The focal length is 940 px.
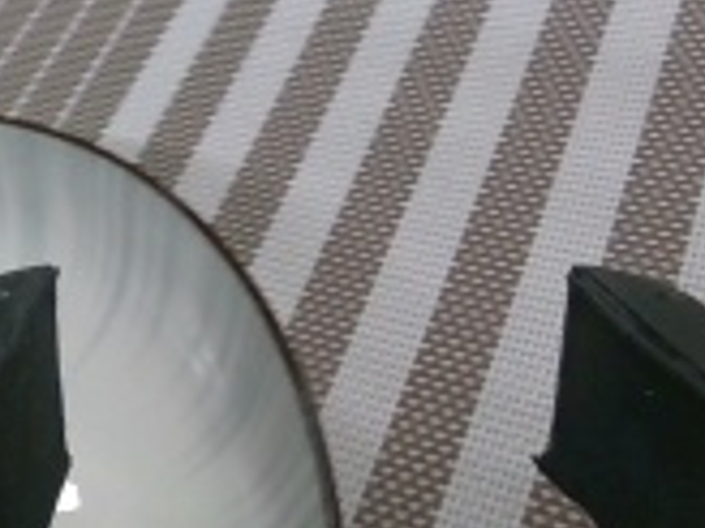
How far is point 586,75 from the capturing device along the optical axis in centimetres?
16.9

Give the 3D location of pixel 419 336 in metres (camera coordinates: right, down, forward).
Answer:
(0.010, 0.011, 0.147)

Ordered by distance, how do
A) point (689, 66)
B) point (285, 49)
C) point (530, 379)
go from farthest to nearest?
point (285, 49) → point (689, 66) → point (530, 379)

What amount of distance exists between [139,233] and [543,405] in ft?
0.215

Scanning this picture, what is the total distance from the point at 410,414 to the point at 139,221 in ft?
0.166

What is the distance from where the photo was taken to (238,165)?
173 mm

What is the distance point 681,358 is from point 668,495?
0.041ft

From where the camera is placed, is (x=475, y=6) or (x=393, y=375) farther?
(x=475, y=6)

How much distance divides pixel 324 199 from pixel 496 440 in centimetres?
5.3

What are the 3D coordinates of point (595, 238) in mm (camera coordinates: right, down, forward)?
(37, -4, 151)

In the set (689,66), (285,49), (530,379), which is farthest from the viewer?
(285,49)

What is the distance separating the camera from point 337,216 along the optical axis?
0.162 meters

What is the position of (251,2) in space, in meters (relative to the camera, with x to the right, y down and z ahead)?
(-0.022, -0.055, 0.197)

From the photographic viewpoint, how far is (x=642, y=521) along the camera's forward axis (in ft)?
0.301

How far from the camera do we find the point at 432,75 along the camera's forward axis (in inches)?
6.92

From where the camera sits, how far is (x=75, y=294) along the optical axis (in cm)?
15.3

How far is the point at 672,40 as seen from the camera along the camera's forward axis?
0.554 feet

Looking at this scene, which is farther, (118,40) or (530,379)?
(118,40)

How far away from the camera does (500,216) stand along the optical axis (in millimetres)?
156

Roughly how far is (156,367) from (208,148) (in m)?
0.049

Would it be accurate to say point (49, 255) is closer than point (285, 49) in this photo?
Yes

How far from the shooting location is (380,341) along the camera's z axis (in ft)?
0.485

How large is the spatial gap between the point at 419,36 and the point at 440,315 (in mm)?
61
